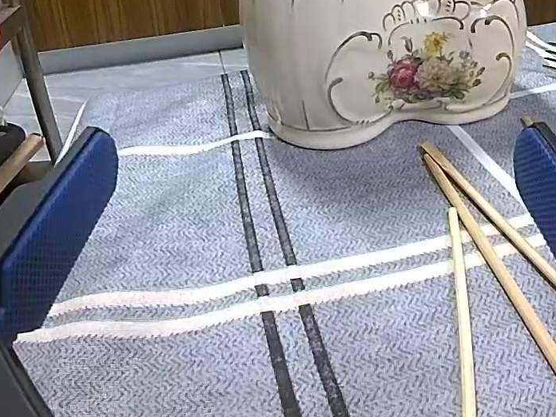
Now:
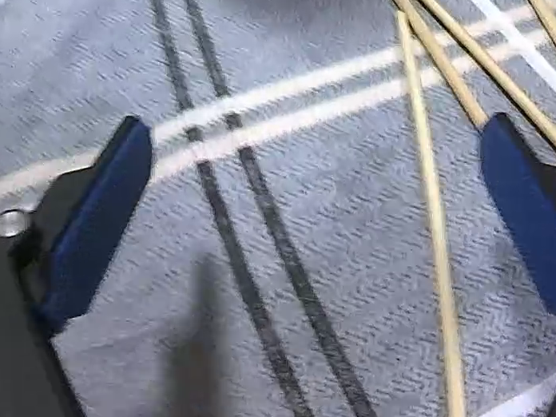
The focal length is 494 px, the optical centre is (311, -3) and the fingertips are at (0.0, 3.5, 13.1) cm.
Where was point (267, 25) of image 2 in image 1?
[335, 213]
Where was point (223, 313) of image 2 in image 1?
out of view
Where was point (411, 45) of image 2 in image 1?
[459, 235]
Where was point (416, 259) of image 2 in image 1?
[445, 400]
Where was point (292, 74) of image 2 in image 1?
[353, 253]
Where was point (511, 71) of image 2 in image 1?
[546, 254]
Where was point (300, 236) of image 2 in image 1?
[344, 375]
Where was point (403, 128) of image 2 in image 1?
[445, 299]
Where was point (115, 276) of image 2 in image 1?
[172, 388]
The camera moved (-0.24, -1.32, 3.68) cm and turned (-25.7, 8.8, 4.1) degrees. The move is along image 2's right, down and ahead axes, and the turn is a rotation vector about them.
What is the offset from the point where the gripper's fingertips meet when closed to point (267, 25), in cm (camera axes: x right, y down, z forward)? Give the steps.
Same point in image 1: (335, 213)
Lens distortion: too large to triangulate
Depth ≈ 20.1 cm
Right of the camera = (x − centre x) × depth / focal length = (267 − 311) × 20.1 / 494 = -1.8 cm
Down from the camera = (y − centre y) × depth / focal length = (25 − (-3)) × 20.1 / 494 = 1.1 cm
From the fingertips = (right, down, depth) − fingertips = (-1.8, 1.1, 20.1) − (0.0, 3.5, 13.1) = (-1.8, -2.4, 7.0) cm
Between the fingers? no
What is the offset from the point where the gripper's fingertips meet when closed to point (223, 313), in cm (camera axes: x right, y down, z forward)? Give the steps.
Same point in image 1: out of view, so can't triangulate
Depth ≈ 11.6 cm
Right of the camera ≈ -2.5 cm
Down from the camera ≈ 8.9 cm
From the fingertips = (right, down, depth) − fingertips = (-2.5, 8.9, 11.6) − (0.0, 3.5, 13.1) = (-2.5, 5.4, -1.5) cm
Between the fingers? no
